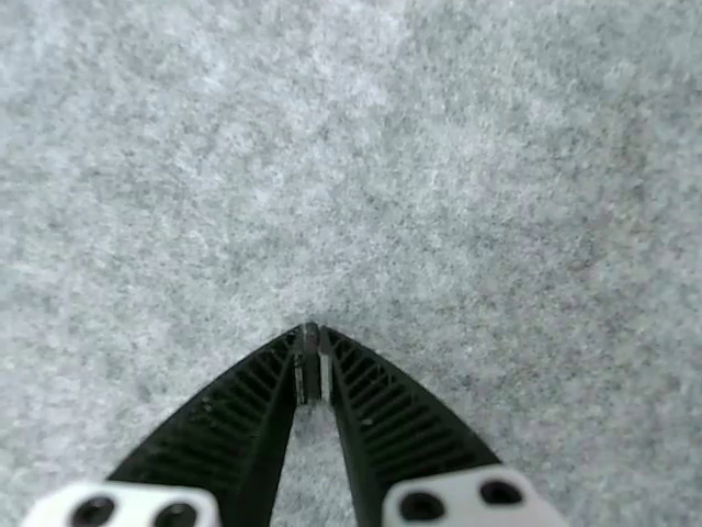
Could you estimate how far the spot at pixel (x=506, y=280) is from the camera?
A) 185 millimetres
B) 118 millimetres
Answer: B
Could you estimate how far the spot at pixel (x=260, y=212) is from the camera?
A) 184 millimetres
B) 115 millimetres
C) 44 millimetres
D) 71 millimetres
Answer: B
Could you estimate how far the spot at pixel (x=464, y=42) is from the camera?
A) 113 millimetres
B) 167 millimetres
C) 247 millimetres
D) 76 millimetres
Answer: A
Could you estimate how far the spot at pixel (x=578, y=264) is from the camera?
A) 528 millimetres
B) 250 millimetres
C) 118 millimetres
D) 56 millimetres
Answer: C
